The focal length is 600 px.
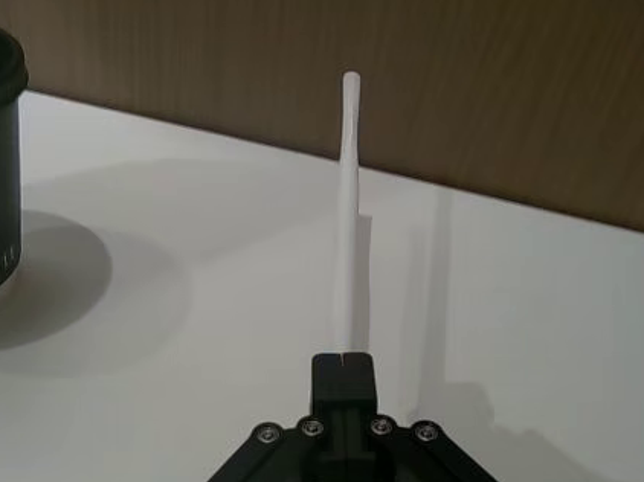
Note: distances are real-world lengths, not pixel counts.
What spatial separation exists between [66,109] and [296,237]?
183 millimetres

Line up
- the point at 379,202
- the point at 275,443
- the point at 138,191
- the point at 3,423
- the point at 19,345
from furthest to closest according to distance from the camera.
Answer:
the point at 379,202 > the point at 138,191 > the point at 19,345 > the point at 3,423 > the point at 275,443

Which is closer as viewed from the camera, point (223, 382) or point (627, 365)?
point (223, 382)

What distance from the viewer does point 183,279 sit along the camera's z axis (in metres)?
0.272

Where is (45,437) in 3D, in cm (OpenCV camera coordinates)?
(-9.5, 6.7, 19.7)

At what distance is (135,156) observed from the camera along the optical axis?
0.347 metres

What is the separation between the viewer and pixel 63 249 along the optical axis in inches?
10.71

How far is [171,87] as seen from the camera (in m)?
0.374

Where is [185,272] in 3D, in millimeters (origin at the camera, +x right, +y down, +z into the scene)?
(-64, 15, 276)

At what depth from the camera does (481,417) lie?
250mm

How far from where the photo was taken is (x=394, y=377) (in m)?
0.258

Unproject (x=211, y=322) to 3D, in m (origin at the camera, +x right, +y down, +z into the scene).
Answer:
(-0.048, 0.035, 0.256)

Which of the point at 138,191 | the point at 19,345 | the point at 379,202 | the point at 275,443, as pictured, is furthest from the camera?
the point at 379,202

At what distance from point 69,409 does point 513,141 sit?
0.276m

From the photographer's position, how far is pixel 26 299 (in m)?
0.243

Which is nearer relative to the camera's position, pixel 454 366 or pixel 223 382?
pixel 223 382

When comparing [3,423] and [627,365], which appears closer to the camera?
[3,423]

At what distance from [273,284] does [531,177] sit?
0.178 metres

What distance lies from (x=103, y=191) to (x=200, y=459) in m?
0.167

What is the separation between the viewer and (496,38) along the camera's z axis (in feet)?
1.077

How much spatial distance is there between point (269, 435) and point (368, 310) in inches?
5.60

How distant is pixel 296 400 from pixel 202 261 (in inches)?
3.40

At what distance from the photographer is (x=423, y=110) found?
1.164 feet
